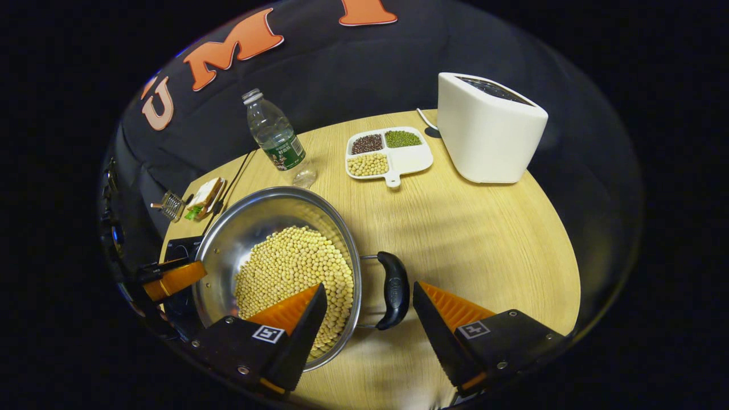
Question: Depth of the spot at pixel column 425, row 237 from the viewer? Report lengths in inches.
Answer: About 8.9 in from the camera.

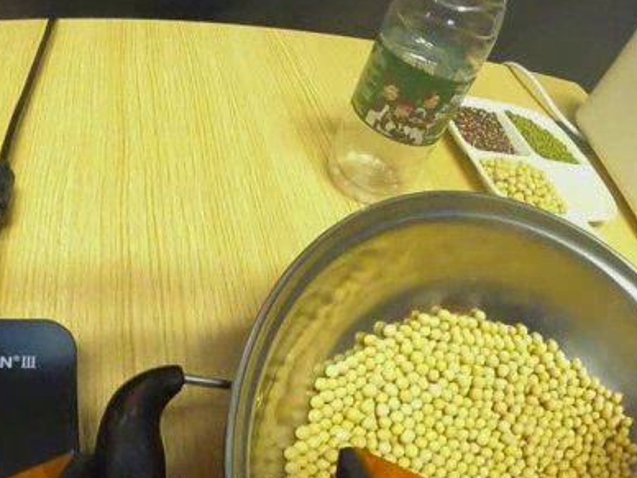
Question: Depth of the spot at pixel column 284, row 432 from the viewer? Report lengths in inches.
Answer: About 7.9 in from the camera.

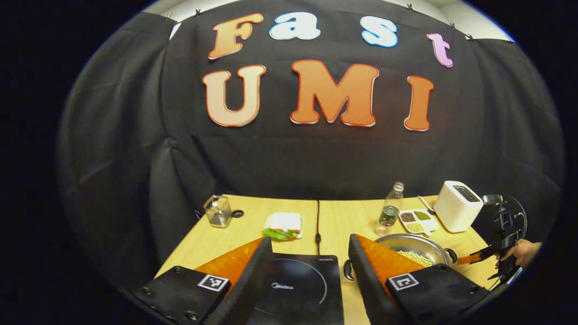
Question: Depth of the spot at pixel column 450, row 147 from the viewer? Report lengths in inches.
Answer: About 23.3 in from the camera.

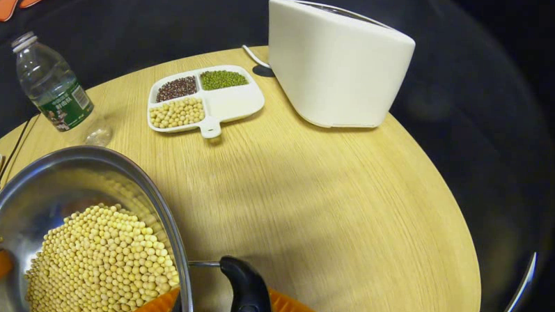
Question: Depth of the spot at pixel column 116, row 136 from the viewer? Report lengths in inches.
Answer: About 10.2 in from the camera.

